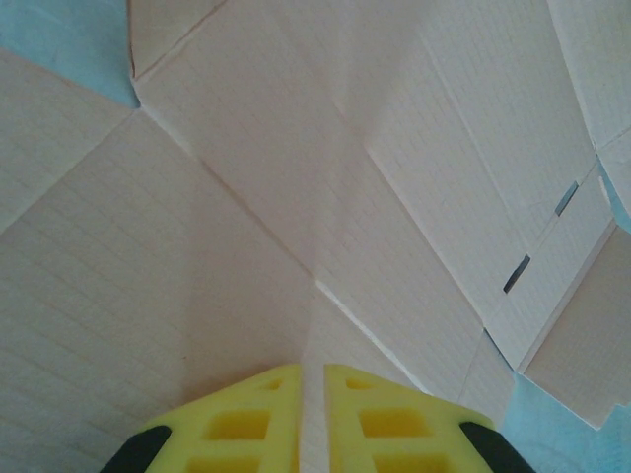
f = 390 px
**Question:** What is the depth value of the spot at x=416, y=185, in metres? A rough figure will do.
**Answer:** 0.12

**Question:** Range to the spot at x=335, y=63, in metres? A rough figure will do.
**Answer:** 0.10

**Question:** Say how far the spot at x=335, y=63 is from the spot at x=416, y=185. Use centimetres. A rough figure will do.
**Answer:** 4

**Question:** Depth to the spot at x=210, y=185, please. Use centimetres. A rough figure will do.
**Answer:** 8

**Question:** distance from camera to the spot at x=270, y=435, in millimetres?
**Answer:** 61

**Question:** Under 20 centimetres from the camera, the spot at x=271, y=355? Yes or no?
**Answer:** yes

